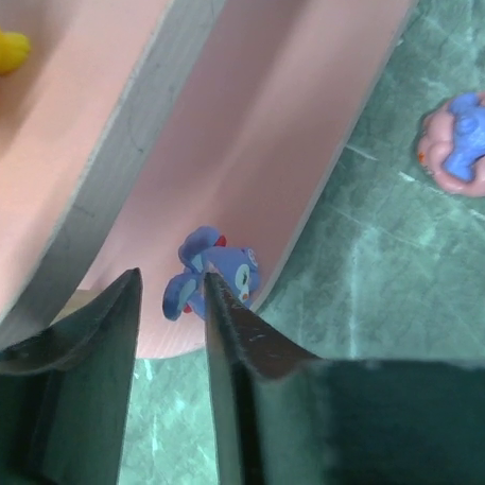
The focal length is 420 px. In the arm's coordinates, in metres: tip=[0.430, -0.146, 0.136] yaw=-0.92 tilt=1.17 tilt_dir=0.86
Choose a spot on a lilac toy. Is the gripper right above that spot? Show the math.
Lilac toy: pixel (205, 254)
Where the gripper would land: (172, 282)
Gap right in the image ≈ 0.005 m
Gap up in the image ≈ 0.013 m
Image right, in the arm's axes = (cos(yaw), sin(yaw)) = (cos(-0.92), sin(-0.92)) = (0.606, -0.796)
Image up, in the arm's axes = (-sin(yaw), cos(yaw)) = (0.796, 0.606)
Move = gap right × image right + gap up × image up = 0.005 × (0.606, -0.796) + 0.013 × (0.796, 0.606) = (0.013, 0.004) m
Target = tip + move = (0.430, -0.146) + (0.013, 0.004) = (0.443, -0.142) m
Length of the move = √(0.013² + 0.004²) = 0.014 m
Lined up (within 0.02 m)? 0.014 < 0.02, so yes
